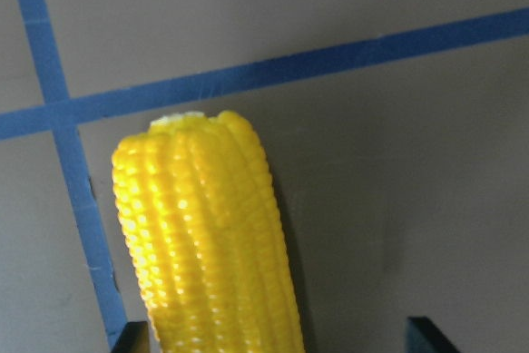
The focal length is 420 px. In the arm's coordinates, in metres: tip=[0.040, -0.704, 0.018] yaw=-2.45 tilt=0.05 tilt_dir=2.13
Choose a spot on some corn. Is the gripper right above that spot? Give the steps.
Corn: at (197, 204)
Where the gripper would land: (273, 329)
Error right in the image ~ -0.024 m
Error up in the image ~ 0.055 m
Image right, in the arm's axes = (cos(yaw), sin(yaw)) = (cos(-2.45), sin(-2.45)) = (-0.770, -0.638)
Image up, in the arm's axes = (-sin(yaw), cos(yaw)) = (0.638, -0.770)
Move = error right * image right + error up * image up = -0.024 * (-0.770, -0.638) + 0.055 * (0.638, -0.770) = (0.054, -0.027) m
Target = tip + move = (0.040, -0.704) + (0.054, -0.027) = (0.094, -0.731) m
Distance to move = sqrt(0.054**2 + (-0.027)**2) = 0.060 m
Lined up (within 0.02 m)? 0.060 >= 0.02, so no
